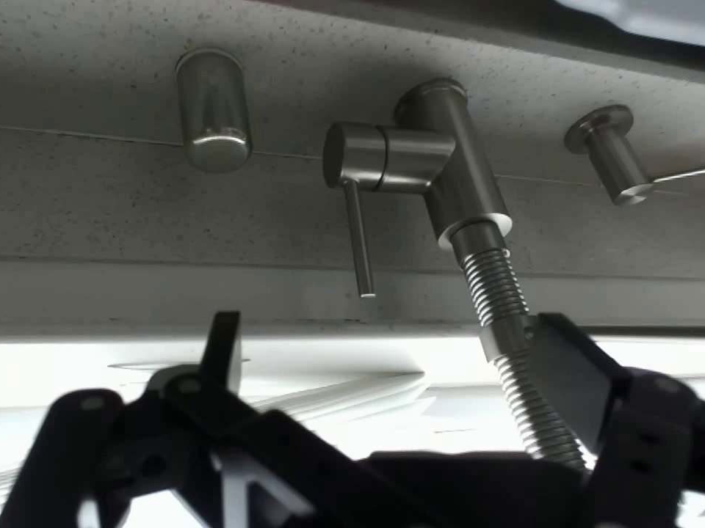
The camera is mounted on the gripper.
If the metal cylinder at (213, 109) got shoved toward the thin side lever, would it move to the right from the camera's view?
yes
Suppose the photo is turned upside down. Does the thin side lever end up nearer the top than the metal cylinder at (213, 109)?
yes
Which border of the frame, left or right, lies nearest the metal cylinder at (213, 109)?
left
Turn the image upside down: which of the thin side lever or the metal cylinder at (213, 109) would now appear higher?
the thin side lever
